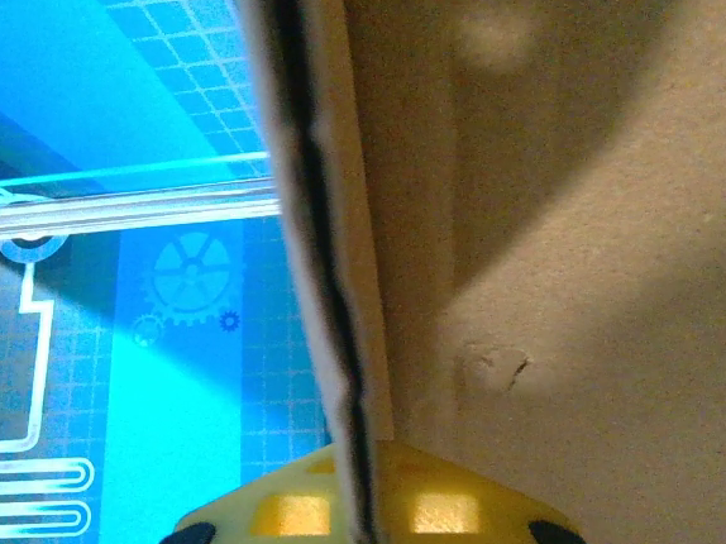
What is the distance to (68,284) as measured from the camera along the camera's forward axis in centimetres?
72.3

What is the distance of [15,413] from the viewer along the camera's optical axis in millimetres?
680

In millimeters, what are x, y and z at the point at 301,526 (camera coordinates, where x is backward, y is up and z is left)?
(-72, -38, 9)

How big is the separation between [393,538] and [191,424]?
0.656 m

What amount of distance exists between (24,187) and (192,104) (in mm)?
342

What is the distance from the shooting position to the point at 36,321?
71.3cm

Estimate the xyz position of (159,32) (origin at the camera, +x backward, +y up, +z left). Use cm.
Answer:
(-43.3, 20.9, 17.7)

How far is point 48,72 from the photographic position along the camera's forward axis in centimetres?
47.5

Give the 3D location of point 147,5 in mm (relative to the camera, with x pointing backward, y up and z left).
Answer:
(-405, 217, 175)

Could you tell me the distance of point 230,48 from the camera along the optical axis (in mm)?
454

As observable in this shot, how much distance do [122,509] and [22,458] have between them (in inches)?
6.46

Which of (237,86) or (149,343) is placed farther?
(149,343)

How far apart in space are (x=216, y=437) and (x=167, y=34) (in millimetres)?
472

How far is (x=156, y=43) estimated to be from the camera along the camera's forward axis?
446 mm

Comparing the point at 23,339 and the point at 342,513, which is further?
the point at 23,339

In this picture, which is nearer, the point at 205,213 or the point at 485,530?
the point at 485,530

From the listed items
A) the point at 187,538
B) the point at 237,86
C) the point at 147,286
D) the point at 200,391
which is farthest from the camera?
the point at 147,286

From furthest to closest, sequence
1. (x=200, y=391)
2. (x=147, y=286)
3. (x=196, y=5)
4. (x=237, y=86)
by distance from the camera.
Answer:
(x=147, y=286) → (x=200, y=391) → (x=237, y=86) → (x=196, y=5)

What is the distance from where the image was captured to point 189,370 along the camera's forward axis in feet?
2.197

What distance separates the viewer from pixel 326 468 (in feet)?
0.257

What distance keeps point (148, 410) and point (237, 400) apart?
0.124 meters

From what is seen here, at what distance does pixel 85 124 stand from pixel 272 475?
23.59 inches

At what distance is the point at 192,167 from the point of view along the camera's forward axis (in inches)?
25.89
